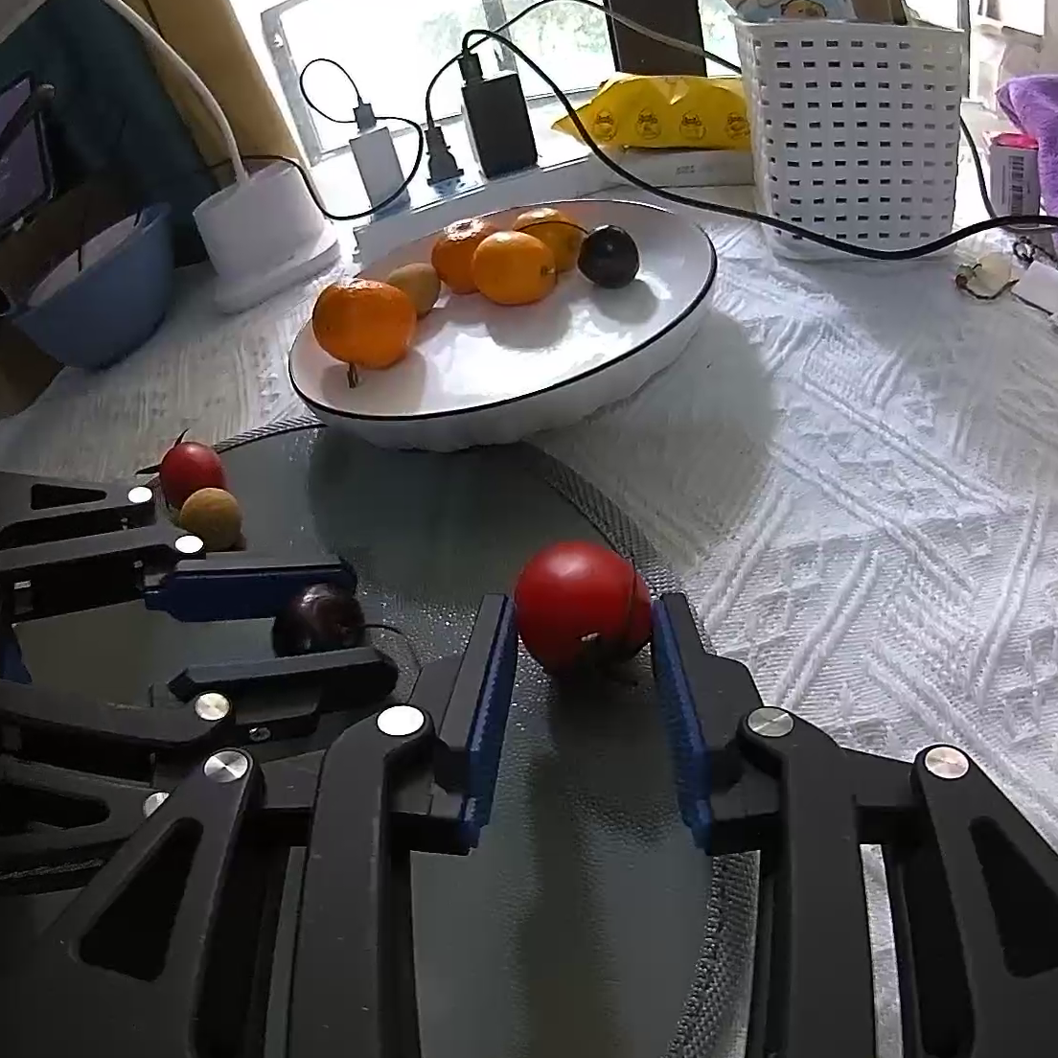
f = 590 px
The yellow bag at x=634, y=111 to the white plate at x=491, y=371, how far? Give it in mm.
222 millimetres
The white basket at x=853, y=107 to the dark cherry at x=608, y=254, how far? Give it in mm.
127 millimetres
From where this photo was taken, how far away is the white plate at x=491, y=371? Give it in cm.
22.4 centimetres
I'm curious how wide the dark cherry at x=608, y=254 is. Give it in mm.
26 millimetres
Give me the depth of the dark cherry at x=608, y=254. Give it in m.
0.241 metres
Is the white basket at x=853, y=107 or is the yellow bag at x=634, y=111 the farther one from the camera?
the yellow bag
